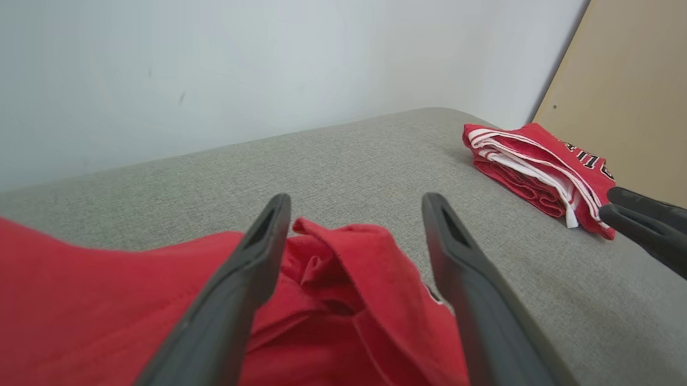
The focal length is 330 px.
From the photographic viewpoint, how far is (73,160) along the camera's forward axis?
0.376 meters

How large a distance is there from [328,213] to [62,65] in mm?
311

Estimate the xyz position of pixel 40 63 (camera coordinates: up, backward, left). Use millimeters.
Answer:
(127, -315, 296)

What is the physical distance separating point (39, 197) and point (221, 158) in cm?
14.9

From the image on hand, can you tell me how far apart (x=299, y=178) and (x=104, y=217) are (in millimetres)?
163

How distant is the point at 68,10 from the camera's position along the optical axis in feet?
1.019

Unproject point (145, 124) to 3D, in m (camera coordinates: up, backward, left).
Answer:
(0.084, -0.406, 0.243)

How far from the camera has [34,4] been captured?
292 mm

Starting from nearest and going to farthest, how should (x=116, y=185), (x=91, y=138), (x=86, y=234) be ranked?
(x=86, y=234)
(x=116, y=185)
(x=91, y=138)

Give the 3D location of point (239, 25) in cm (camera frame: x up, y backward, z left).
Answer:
(20.6, -40.7, 12.9)

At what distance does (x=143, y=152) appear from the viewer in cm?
42.1

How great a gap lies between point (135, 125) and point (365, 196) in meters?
0.297

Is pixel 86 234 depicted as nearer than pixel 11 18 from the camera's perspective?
Yes

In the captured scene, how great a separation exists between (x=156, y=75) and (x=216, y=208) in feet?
0.756

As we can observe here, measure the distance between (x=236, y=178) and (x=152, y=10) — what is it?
0.715 feet

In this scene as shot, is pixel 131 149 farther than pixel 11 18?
Yes

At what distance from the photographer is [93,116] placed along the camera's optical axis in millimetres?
369

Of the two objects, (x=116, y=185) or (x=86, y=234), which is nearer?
(x=86, y=234)

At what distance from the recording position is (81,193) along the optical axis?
24.7 centimetres

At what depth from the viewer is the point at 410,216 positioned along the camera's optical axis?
29.6 centimetres

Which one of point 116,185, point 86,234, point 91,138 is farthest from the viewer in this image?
point 91,138

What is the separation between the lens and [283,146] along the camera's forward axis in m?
0.398

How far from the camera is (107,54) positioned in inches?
13.72
